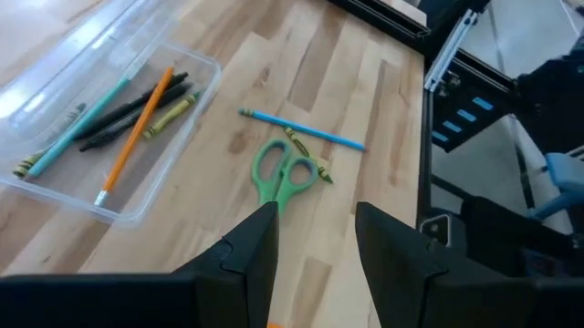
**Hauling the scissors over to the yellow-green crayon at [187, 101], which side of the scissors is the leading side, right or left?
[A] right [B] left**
B

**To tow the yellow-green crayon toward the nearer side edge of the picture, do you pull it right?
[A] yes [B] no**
B

